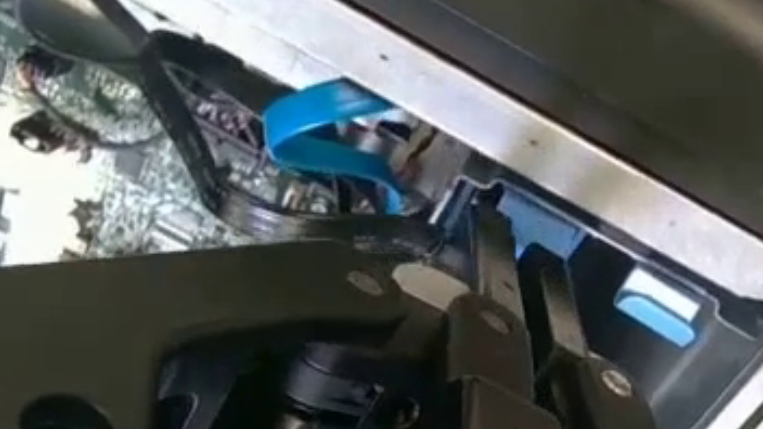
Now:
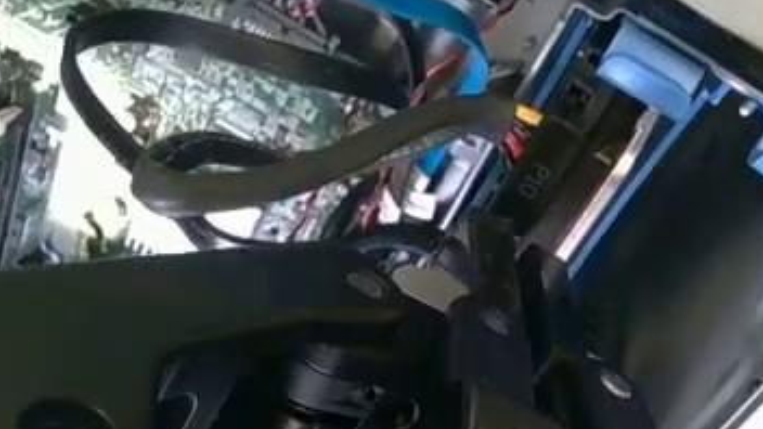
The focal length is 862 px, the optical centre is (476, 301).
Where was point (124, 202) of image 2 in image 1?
hidden
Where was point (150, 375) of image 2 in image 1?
on the gripper
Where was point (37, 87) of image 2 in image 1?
out of view
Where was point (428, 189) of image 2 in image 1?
hidden
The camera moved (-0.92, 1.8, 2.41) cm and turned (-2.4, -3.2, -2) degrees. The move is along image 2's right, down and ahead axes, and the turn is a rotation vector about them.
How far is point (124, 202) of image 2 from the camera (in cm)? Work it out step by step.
Same point in image 1: hidden, so can't triangulate
Depth by eye ≈ 34.4 cm
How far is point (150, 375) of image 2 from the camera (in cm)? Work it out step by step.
Same point in image 1: it moves with the camera, so can't triangulate
Depth by eye ≈ 8.1 cm
